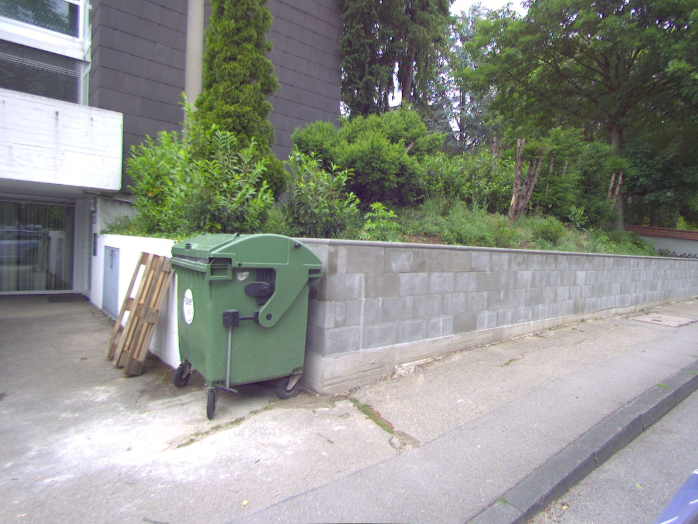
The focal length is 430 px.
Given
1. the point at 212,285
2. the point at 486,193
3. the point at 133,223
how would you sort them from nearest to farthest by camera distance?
the point at 212,285
the point at 133,223
the point at 486,193

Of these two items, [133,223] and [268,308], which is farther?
[133,223]

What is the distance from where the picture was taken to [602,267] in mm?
8147

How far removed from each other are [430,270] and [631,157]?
1739 cm

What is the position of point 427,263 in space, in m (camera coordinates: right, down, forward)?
(0.89, 0.01, 4.91)

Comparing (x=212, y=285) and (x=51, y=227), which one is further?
(x=51, y=227)

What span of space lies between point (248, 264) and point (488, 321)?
364cm

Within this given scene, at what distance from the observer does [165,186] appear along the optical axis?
205 inches

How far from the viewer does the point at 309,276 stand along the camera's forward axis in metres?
3.77

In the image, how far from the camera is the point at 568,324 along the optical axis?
7.29 m

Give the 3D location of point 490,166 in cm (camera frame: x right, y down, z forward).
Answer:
(407, -263, 1230)

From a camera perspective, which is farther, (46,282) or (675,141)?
(675,141)

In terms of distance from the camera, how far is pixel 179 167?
4.61 metres

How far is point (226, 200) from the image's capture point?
15.4 feet

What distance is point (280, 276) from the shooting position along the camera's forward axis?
3629 mm

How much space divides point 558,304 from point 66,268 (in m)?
10.3

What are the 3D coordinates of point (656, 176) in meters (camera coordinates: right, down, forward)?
(12.31, -3.28, 16.99)

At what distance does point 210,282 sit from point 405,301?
217cm

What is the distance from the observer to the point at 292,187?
581 cm

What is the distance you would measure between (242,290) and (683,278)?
515 inches

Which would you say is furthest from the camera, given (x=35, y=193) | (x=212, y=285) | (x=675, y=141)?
(x=675, y=141)

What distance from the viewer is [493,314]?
5885mm

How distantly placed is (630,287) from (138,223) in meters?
9.94
